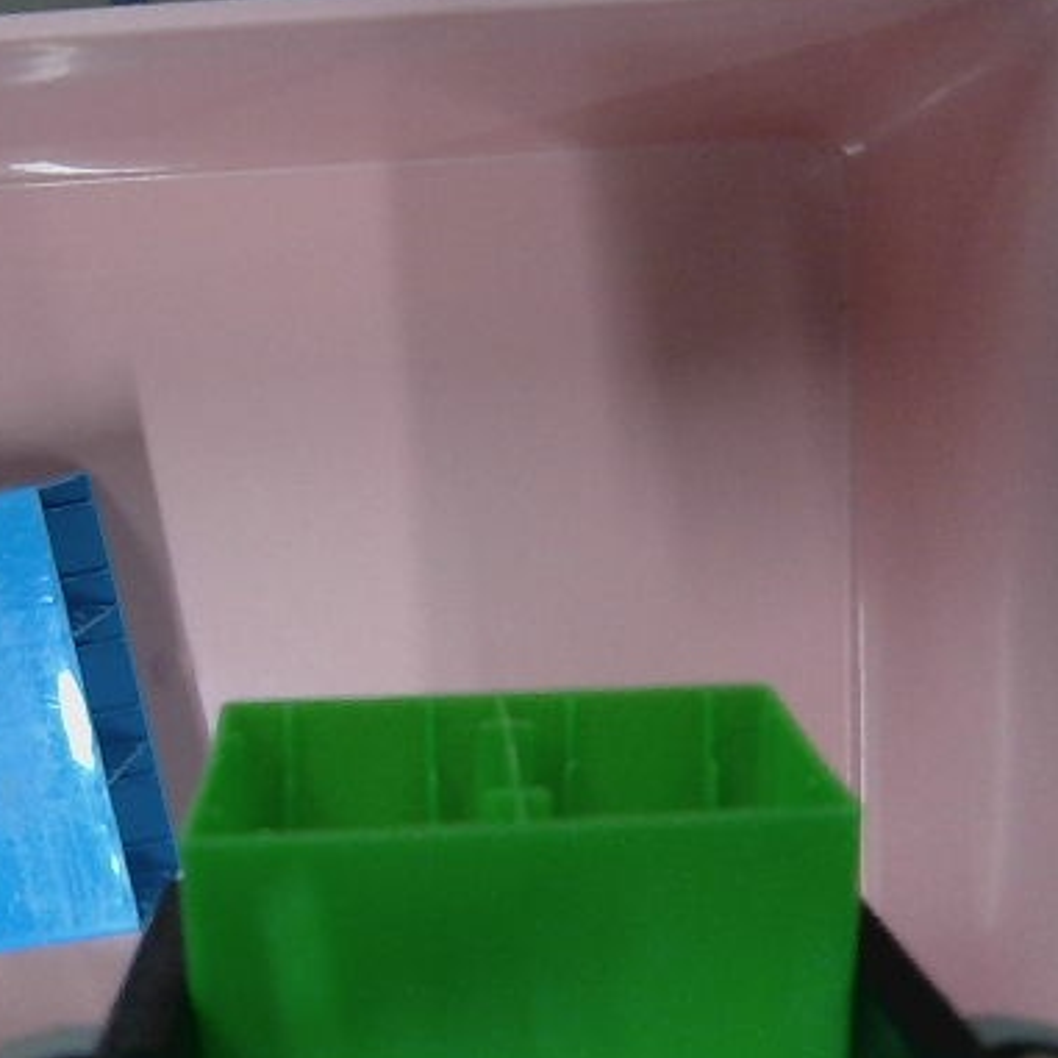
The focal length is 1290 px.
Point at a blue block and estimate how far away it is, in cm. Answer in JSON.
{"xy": [9, 712], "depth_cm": 25.9}
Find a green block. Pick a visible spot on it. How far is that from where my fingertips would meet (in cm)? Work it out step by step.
Where the fingertips would meet: pixel (503, 934), depth ≈ 16.0 cm
Green block: pixel (542, 912), depth ≈ 11.7 cm
Ahead = object depth - fingertip depth = 11.7 - 16.0 = -4.3 cm
Right of the fingertips ≈ 0.0 cm
Down from the fingertips ≈ -1.8 cm
Straight-line distance = √(ahead² + right² + down²) = √((-4.3)² + 0.0² + (-1.8)²) = 4.7 cm
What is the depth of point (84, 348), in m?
0.286
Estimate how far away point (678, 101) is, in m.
0.234
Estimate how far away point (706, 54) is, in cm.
20.1
